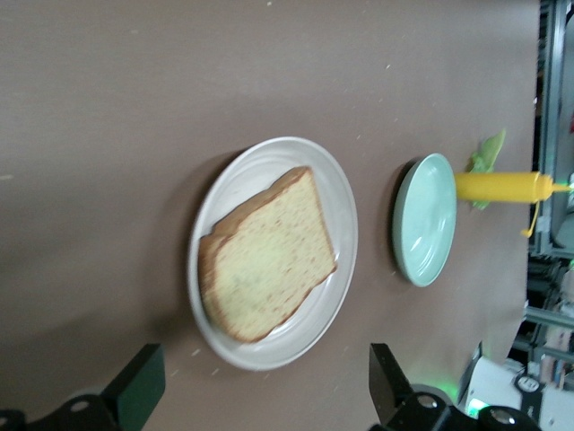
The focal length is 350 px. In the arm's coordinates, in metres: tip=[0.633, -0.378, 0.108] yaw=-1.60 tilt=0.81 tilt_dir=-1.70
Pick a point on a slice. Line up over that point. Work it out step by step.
Slice: at (265, 255)
Going straight down, the gripper lands at: (155, 291)
Gap right in the picture ≈ 0.085 m
Gap up in the picture ≈ 0.013 m
Picture right, in the arm's axes = (cos(yaw), sin(yaw)) = (cos(-1.60), sin(-1.60)) = (-0.029, -1.000)
Picture up, in the arm's axes = (-sin(yaw), cos(yaw)) = (1.000, -0.029)
Move = gap right × picture right + gap up × picture up = 0.085 × (-0.029, -1.000) + 0.013 × (1.000, -0.029) = (0.011, -0.085) m
Target = tip + move = (0.633, -0.378) + (0.011, -0.085) = (0.644, -0.463) m
Length of the move = √(0.011² + (-0.085)²) = 0.086 m
Lined up before moving (within 0.02 m)? 0.086 ≥ 0.02, so no
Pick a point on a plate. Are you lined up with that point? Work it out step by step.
Plate: at (256, 170)
Going straight down, the gripper lands at: (155, 291)
Gap right in the picture ≈ 0.090 m
Gap up in the picture ≈ 0.083 m
Picture right, in the arm's axes = (cos(yaw), sin(yaw)) = (cos(-1.60), sin(-1.60)) = (-0.029, -1.000)
Picture up, in the arm's axes = (-sin(yaw), cos(yaw)) = (1.000, -0.029)
Move = gap right × picture right + gap up × picture up = 0.090 × (-0.029, -1.000) + 0.083 × (1.000, -0.029) = (0.080, -0.092) m
Target = tip + move = (0.633, -0.378) + (0.080, -0.092) = (0.713, -0.470) m
Length of the move = √(0.080² + (-0.092)²) = 0.122 m
Lined up (within 0.02 m)? 0.122 ≥ 0.02, so no
